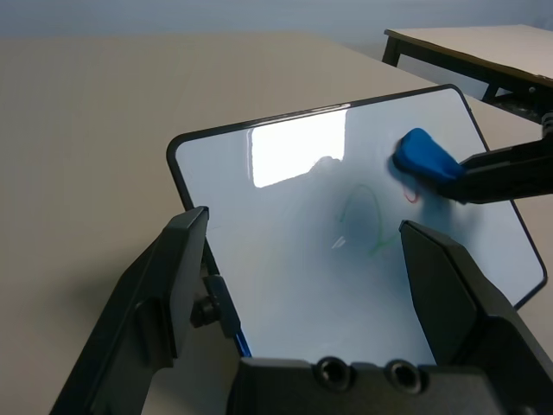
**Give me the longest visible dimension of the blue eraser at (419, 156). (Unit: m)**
0.032 meters.

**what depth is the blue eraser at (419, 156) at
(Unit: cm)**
18.1 centimeters.

